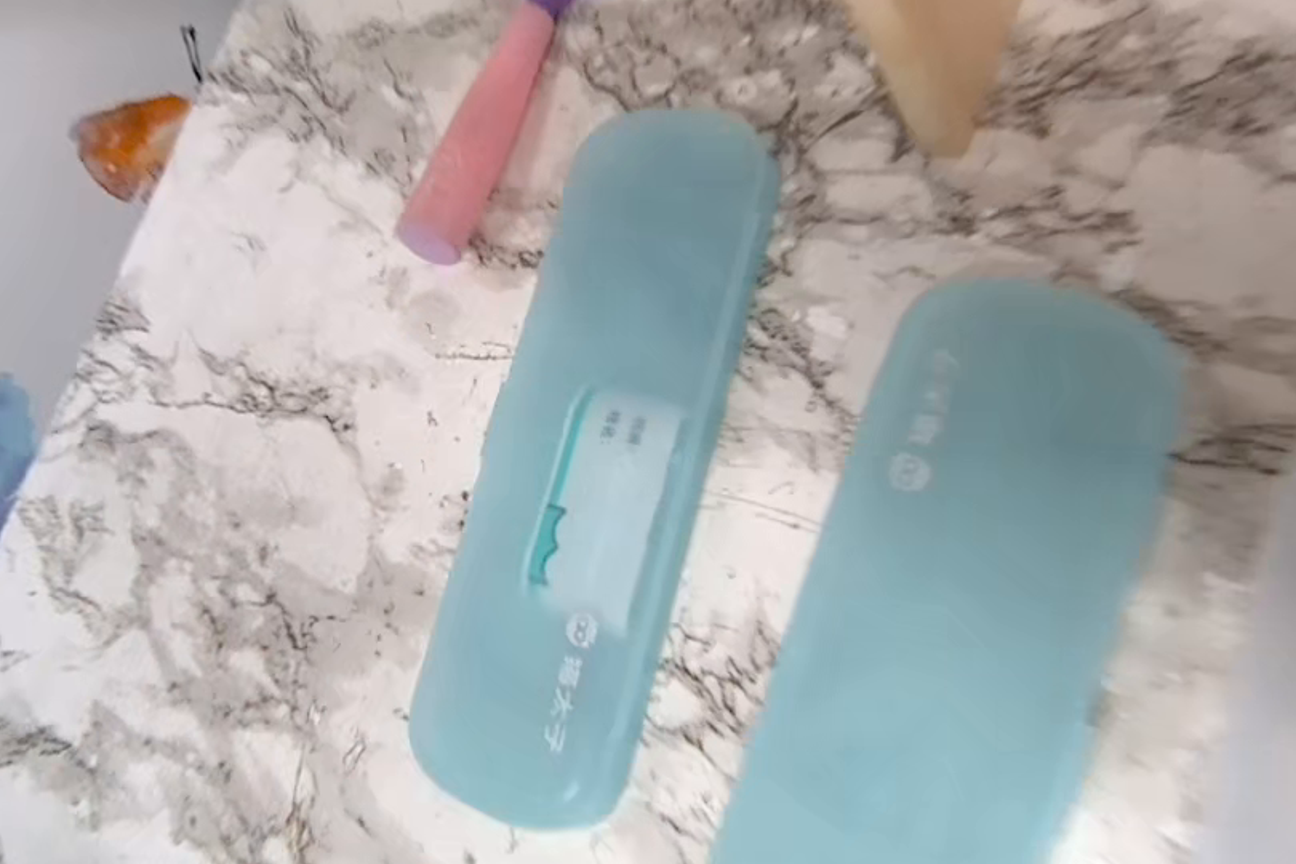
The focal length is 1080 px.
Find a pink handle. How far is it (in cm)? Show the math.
Position in the image: (445, 208)
Endpoints: (420, 257), (544, 9)
Apparent span = sqrt((544 - 420)^2 + (257 - 9)^2) = 277 px
Actual span: about 10.6 cm
Depth = focal length * actual span / apparent span = 1080 * 10.6 / 277 = 41.3 cm
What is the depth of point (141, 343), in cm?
48.8
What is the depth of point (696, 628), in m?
0.32
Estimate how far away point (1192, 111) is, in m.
0.30
